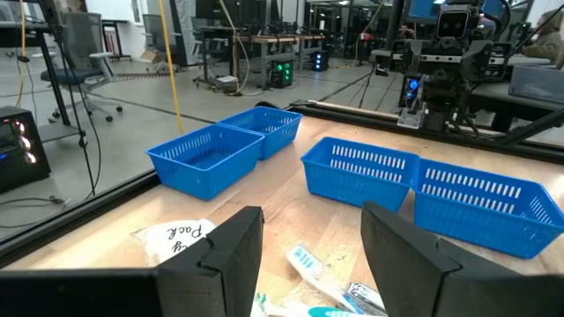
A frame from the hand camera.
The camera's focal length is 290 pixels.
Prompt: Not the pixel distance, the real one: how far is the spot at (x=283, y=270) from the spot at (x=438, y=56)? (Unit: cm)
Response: 44.4 centimetres

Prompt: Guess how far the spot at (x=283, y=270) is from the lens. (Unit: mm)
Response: 290 millimetres

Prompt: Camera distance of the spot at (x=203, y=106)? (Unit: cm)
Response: 373.0 centimetres

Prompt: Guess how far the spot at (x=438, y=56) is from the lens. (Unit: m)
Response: 0.490 metres

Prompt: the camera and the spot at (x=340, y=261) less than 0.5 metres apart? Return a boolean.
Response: true

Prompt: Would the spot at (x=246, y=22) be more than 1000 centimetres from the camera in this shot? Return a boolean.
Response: false

